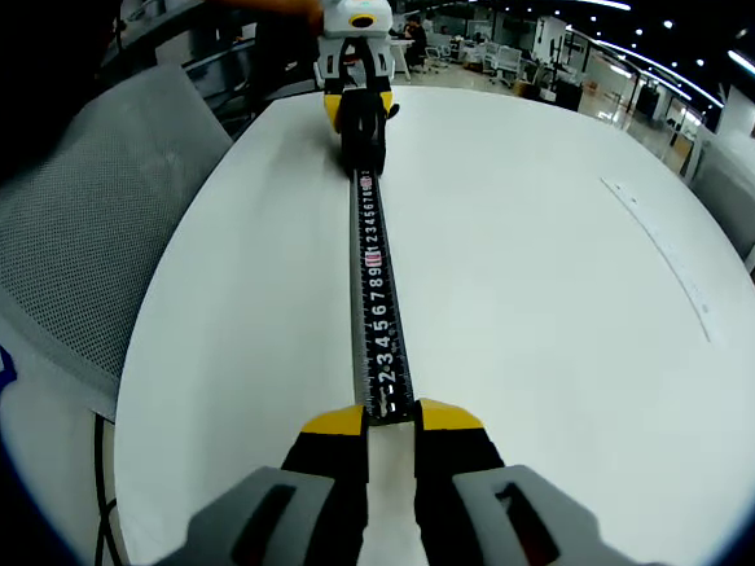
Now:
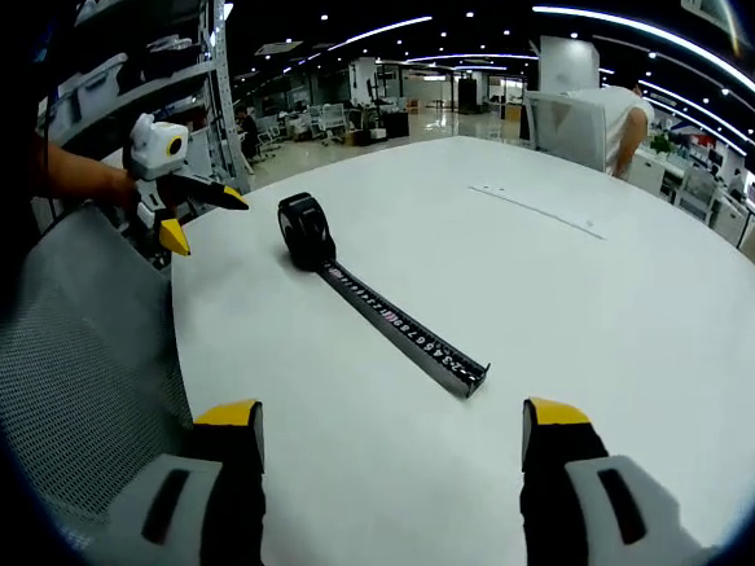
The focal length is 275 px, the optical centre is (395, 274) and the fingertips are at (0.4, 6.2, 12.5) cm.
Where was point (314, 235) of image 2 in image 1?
[365, 132]
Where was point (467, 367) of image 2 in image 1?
[399, 387]
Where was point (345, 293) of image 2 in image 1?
[353, 207]
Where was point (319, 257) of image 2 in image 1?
[362, 161]
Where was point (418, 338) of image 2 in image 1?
[378, 306]
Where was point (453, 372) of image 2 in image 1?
[376, 381]
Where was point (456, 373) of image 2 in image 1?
[377, 384]
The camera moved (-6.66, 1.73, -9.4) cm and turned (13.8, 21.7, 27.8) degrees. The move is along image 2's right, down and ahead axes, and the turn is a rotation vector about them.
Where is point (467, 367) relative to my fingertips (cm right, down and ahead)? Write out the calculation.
Same point in image 1: (399, 387)
Lens distortion: small
Corrected for the turn = (399, 387) rotated by (-13.8, -21.7, -27.8) degrees = (369, 486)
Disparity in y = 486 − 367 = 119 px
Pixels from centre = 486 − 274 = 212 px
Depth = (focal length × move down − pixels from centre × move ahead) ÷ disparity = (275 × 1.73 − 212 × (-9.4)) ÷ 119 = (475.75 − (-1992.8)) ÷ 119 = 2468.55 ÷ 119 = 20.7 cm
Right of the camera ≈ 5.8 cm
Down from the camera ≈ 7.5 cm
Offset = (right, down, depth) − fingertips = (5.8, 7.5, 20.7) − (0.4, 6.2, 12.5) = (5.4, 1.3, 8.2) cm
Would closing now pinch that exact spot? no
